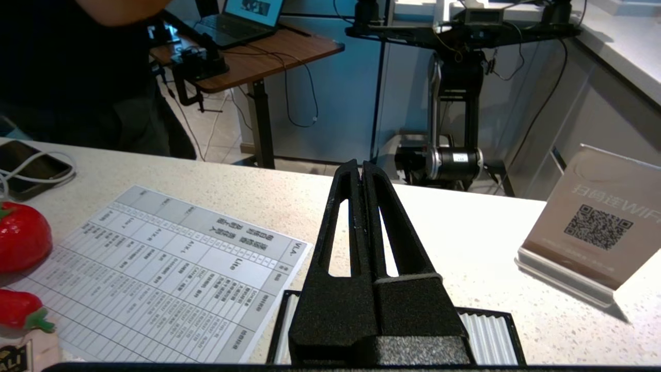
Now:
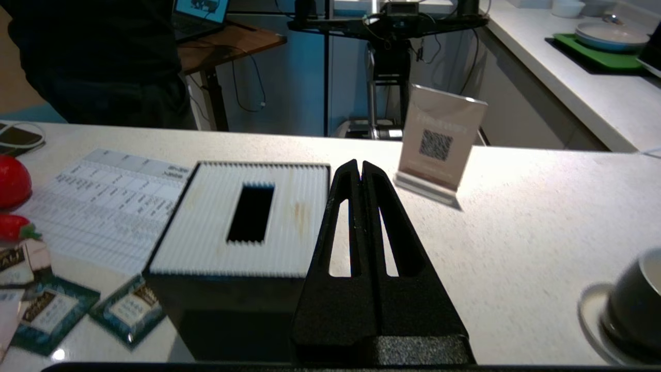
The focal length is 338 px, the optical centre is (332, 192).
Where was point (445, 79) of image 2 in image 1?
[513, 92]
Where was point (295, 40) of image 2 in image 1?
[349, 45]
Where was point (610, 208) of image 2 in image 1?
out of view
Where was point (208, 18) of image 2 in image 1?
[259, 21]
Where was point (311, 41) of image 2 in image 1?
[366, 48]
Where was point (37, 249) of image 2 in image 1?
[46, 348]
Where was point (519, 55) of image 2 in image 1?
[629, 75]
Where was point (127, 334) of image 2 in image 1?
out of view
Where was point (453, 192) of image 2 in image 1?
[609, 290]
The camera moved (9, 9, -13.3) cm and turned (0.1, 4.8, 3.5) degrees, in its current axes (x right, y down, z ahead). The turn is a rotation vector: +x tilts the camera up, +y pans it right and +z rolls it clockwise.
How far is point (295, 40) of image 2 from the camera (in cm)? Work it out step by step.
Match in image 1: (349, 45)
Lens distortion: small
Corrected for the turn = (349, 45) rotated by (-0.1, -4.8, -3.5) degrees = (312, 46)
Parallax in x = 312 - 295 = 17 px
Pixels from centre = 312 - 332 = -20 px
Depth = (focal length × move right - pixels from centre × move ahead) / parallax = (338 × 9 - (-20) × (-13.3)) / 17 = (3042 - 266) / 17 = 2776 / 17 = 163.3 cm
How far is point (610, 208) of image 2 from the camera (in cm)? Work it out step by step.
Match in image 1: out of view, so can't triangulate
Depth by eye ≈ 51.2 cm
